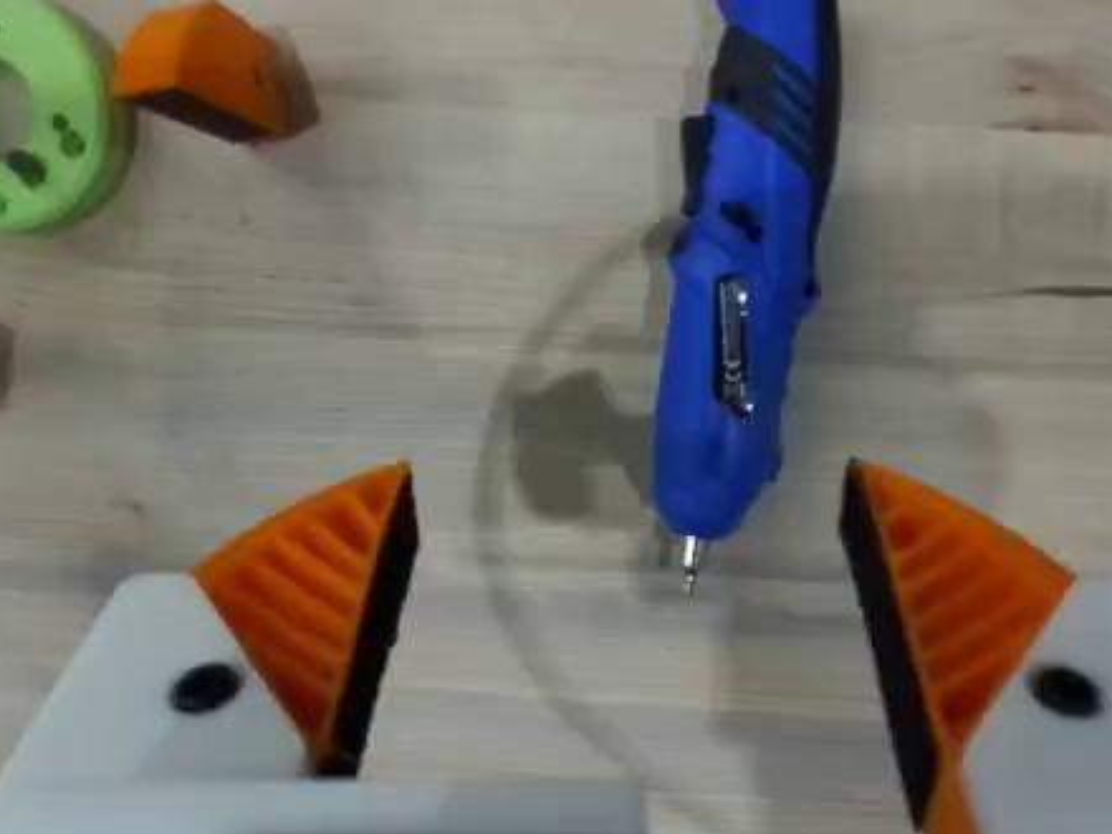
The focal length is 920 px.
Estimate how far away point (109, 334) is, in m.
0.37
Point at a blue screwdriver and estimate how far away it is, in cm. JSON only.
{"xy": [764, 135], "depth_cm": 31.3}
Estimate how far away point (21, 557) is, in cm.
38.5
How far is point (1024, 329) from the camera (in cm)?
35.6
